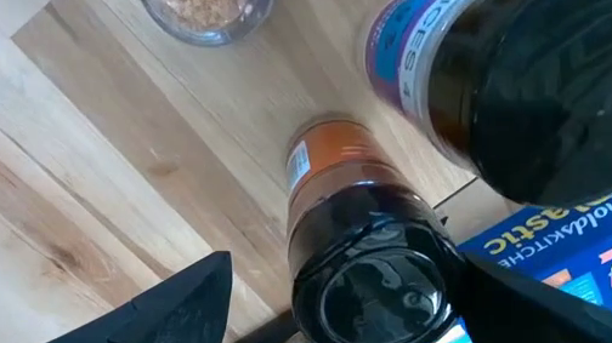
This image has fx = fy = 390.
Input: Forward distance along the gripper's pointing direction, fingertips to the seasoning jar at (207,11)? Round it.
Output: 0.02 m.
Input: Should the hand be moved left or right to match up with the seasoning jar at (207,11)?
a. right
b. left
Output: b
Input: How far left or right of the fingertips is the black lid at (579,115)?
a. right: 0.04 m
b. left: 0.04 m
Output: a
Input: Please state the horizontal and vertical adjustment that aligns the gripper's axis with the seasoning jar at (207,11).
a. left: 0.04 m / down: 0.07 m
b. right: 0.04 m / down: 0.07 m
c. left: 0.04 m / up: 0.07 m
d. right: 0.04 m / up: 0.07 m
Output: c
